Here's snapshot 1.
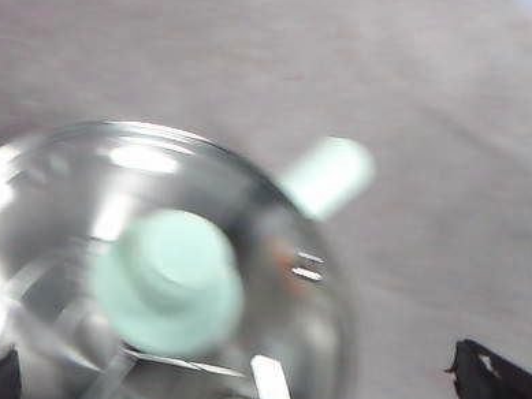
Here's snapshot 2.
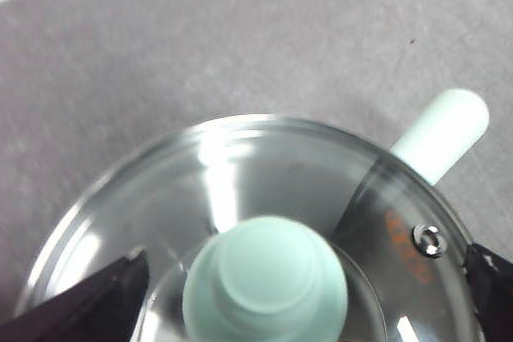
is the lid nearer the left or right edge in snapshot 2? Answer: Right
